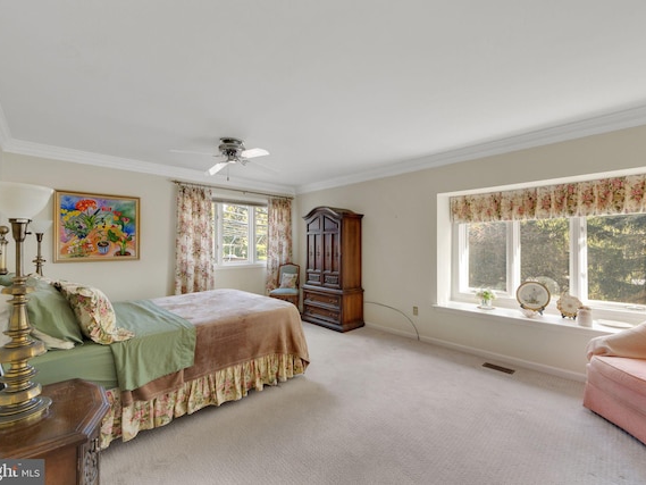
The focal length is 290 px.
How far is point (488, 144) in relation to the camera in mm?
3249

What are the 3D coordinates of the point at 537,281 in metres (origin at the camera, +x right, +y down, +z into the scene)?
(2.41, 0.43, 3.25)

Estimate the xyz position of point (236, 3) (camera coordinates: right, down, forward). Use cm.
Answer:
(-40, -112, 139)

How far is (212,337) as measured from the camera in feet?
7.68

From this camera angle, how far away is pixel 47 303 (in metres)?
1.76

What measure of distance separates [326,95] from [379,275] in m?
2.89

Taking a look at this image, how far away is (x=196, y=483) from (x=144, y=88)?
254cm

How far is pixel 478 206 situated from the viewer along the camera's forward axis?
12.0 ft

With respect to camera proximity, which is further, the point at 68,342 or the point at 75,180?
the point at 75,180

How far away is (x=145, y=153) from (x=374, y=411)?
149 inches

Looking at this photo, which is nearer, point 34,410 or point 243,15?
point 34,410

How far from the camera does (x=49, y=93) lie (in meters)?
2.24

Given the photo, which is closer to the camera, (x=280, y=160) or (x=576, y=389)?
(x=576, y=389)

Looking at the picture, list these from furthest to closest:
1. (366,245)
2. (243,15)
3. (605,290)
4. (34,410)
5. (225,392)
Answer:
1. (366,245)
2. (605,290)
3. (225,392)
4. (243,15)
5. (34,410)

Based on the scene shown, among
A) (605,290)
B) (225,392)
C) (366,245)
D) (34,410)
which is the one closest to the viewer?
(34,410)

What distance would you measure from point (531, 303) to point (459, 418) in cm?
173

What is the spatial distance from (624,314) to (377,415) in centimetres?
260

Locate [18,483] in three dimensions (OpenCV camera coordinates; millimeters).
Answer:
(-938, 743, 931)

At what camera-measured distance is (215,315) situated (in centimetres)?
254

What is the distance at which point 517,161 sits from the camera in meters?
3.13

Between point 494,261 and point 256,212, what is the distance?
152 inches

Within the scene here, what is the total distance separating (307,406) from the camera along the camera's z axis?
2382 millimetres

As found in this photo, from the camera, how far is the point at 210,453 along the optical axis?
73.2 inches
